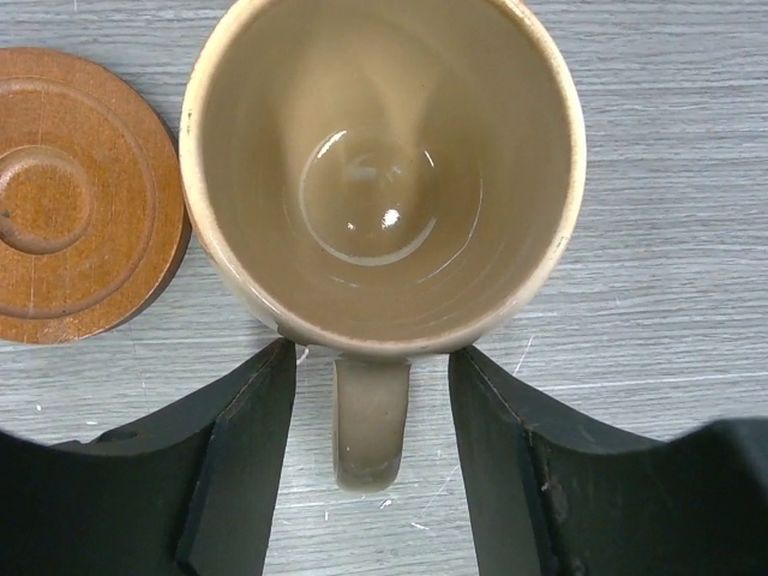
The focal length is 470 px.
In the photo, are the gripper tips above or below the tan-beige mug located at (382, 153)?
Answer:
Below.
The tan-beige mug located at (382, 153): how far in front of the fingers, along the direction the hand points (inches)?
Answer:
2.5 inches.
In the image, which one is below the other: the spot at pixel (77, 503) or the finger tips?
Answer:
The spot at pixel (77, 503).
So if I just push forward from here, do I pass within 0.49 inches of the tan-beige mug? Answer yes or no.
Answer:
No.
